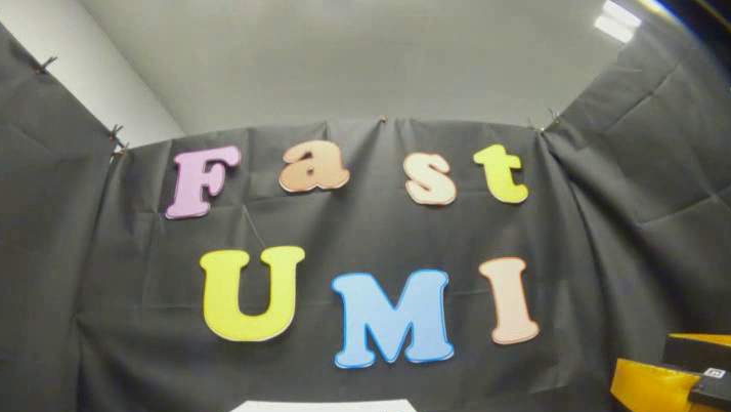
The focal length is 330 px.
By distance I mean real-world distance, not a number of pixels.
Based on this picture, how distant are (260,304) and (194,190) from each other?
23.88 inches

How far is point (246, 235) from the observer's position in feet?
3.46

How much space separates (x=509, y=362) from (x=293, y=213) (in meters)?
0.91

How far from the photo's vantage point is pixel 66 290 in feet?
2.44

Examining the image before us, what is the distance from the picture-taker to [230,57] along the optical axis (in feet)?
7.33

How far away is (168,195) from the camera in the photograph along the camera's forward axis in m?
1.14

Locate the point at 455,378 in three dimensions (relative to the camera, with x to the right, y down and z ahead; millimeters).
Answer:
(290, 552, 818)

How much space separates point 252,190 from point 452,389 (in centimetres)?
103.2

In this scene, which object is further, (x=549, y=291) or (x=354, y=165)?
(x=354, y=165)

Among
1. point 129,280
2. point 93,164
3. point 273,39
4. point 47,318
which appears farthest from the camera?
point 273,39

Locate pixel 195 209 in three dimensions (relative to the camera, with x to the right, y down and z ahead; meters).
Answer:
(-0.629, -0.008, 1.109)

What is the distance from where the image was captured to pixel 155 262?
0.96 m

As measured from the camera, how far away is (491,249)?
1072mm

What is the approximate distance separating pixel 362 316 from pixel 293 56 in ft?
7.47

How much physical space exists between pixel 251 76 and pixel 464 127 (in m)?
1.88

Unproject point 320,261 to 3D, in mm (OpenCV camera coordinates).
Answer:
(-139, 198, 1007)

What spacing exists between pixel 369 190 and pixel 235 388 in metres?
0.87

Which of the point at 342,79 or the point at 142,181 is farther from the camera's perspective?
the point at 342,79

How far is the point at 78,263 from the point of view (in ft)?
2.78

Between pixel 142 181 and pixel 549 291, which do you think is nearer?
pixel 549 291

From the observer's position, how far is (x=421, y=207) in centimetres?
113.7

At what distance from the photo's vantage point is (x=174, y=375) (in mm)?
739

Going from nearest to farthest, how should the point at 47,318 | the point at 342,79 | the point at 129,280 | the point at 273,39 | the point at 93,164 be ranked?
1. the point at 47,318
2. the point at 129,280
3. the point at 93,164
4. the point at 273,39
5. the point at 342,79
